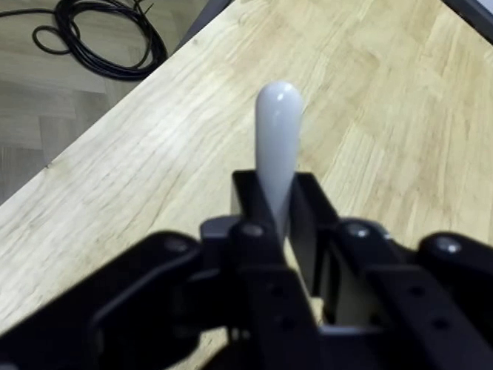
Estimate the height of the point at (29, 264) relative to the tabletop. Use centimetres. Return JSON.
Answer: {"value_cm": 0}
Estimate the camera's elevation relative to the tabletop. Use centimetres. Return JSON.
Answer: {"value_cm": 33}
